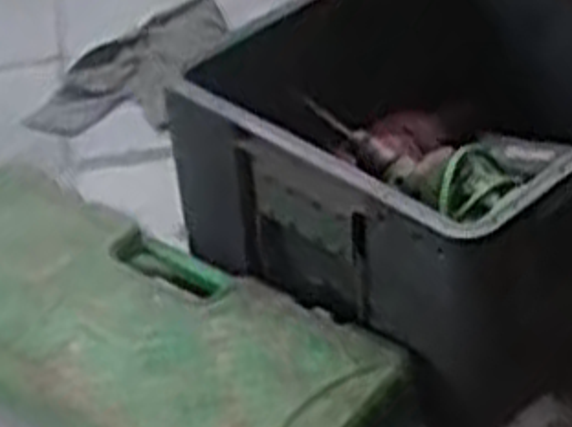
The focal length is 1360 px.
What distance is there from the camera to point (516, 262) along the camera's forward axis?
1.020m

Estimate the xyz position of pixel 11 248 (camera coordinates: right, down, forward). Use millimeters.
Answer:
(-248, 32, 1243)

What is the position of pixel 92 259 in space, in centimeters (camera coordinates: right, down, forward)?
(-16.6, 4.0, 117.3)

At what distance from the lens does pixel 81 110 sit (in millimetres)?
1487

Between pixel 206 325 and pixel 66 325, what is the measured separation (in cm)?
11.3

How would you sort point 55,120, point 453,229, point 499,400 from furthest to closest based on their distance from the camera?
point 55,120, point 499,400, point 453,229

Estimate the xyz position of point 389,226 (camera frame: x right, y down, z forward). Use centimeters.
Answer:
(7.9, 1.0, 103.5)

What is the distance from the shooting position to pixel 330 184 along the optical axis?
1.069 m

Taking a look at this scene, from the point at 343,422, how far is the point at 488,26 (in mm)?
455

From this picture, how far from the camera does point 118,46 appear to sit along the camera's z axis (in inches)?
62.49

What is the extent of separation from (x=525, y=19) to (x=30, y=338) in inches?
21.02

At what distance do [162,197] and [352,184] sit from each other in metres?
0.372

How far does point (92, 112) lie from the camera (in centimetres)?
148.4

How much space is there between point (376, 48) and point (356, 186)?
9.82 inches

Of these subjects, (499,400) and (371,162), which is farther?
(371,162)

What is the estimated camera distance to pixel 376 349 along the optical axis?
105.8 centimetres

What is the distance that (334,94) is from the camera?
1.256 m

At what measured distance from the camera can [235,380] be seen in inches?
42.00

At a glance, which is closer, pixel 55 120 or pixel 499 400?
pixel 499 400

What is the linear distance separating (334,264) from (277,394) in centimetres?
11.7

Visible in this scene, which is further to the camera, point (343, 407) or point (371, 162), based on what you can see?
point (371, 162)

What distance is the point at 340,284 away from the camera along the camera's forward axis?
43.07 inches

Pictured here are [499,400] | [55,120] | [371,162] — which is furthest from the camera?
[55,120]
